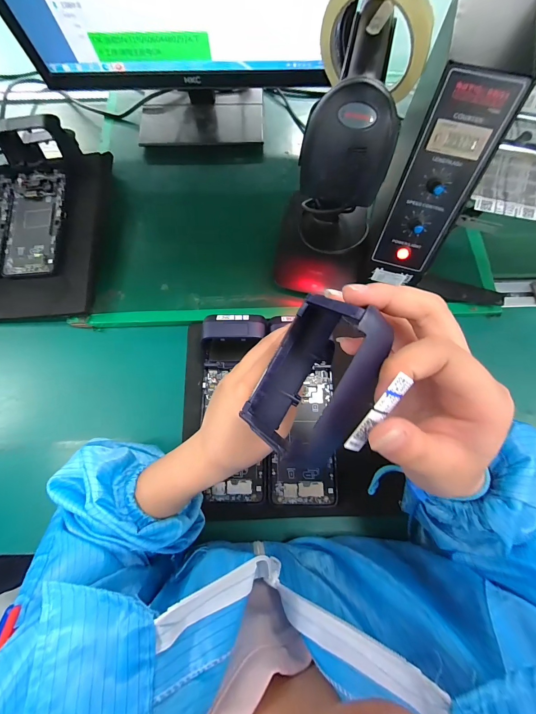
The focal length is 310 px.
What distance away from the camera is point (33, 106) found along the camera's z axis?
589 millimetres

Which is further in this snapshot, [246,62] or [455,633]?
[246,62]

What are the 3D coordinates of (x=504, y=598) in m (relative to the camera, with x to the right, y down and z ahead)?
(0.146, 0.149, 0.190)

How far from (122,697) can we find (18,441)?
547mm

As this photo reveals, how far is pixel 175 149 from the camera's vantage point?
0.523 metres

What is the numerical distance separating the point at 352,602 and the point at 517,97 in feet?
1.365

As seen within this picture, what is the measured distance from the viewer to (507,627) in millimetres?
173

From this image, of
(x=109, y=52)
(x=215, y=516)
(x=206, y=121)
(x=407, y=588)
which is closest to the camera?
(x=407, y=588)

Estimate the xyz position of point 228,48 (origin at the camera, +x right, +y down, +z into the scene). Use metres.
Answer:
(-0.055, -0.423, 0.417)

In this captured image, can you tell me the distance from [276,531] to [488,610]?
0.763ft

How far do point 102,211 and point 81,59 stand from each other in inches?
8.19

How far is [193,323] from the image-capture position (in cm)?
42.4

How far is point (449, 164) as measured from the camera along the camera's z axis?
0.966ft

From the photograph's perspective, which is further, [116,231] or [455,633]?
[116,231]

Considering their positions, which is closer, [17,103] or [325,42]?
[325,42]

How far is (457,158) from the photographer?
0.953ft

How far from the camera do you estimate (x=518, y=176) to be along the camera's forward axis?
1.016ft

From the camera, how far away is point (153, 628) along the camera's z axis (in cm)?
16.4

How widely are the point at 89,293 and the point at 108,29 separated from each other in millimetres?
343

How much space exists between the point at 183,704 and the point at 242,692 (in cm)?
3.2

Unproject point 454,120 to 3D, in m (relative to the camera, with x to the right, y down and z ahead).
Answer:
(0.165, -0.209, 0.269)

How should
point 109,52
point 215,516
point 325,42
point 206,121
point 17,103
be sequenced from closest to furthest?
point 325,42 < point 215,516 < point 109,52 < point 206,121 < point 17,103

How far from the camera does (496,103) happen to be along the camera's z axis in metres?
0.256
